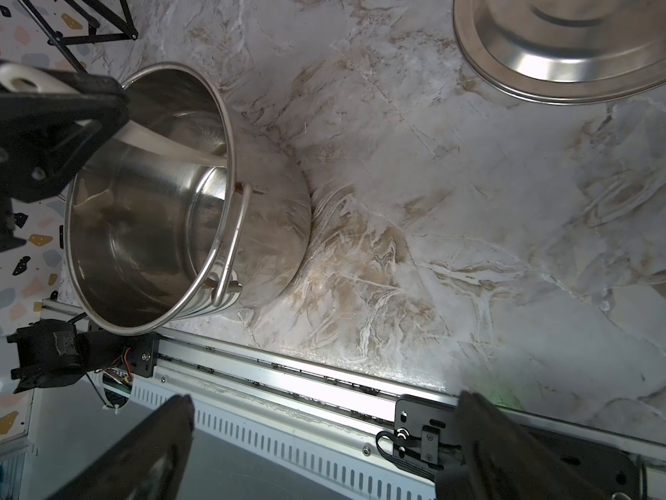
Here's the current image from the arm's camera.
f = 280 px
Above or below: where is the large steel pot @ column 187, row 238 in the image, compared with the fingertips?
Above.
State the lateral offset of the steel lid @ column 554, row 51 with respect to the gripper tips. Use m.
0.227 to the right
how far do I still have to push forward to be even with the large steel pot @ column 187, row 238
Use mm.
345
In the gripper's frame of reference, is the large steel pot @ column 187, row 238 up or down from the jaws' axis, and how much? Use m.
0.100 down
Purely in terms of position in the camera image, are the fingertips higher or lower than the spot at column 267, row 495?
Higher.
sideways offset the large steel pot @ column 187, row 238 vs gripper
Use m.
0.229 to the left
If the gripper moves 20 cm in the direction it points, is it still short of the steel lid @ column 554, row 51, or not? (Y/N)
Y.
